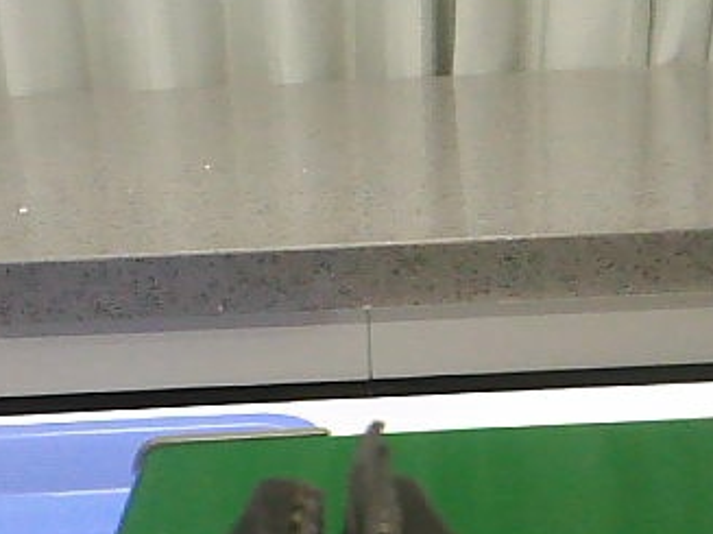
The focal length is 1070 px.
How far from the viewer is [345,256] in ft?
1.985

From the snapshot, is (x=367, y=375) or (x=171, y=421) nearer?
(x=171, y=421)

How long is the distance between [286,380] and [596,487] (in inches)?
11.03

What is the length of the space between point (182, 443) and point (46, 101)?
79.5 centimetres

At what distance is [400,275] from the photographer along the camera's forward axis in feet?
2.003

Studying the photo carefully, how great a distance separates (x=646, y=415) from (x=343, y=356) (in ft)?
0.575

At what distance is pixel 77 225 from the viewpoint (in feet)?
2.200

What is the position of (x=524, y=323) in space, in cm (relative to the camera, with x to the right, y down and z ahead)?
(9.8, 3.3, 62.4)

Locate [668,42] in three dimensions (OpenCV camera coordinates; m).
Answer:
(0.339, -0.244, 1.183)

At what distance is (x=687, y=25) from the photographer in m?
1.177

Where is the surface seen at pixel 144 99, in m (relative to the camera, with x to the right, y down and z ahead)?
(-0.224, -0.177, 1.135)

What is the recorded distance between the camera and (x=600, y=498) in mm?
386

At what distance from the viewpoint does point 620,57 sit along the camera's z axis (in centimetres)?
118.7

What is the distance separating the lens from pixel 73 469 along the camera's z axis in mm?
535

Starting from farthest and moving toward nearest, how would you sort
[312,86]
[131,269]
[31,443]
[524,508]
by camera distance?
[312,86], [131,269], [31,443], [524,508]

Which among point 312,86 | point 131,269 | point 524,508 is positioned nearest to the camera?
point 524,508

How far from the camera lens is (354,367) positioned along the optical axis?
2.089 ft

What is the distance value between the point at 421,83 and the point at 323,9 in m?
0.136

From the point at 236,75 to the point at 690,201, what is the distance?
0.672 metres

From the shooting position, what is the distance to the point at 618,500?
1.259 ft

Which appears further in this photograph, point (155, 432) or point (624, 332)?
point (624, 332)

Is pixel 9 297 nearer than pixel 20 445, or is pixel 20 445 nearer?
pixel 20 445

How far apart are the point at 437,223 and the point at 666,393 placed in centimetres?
16.5
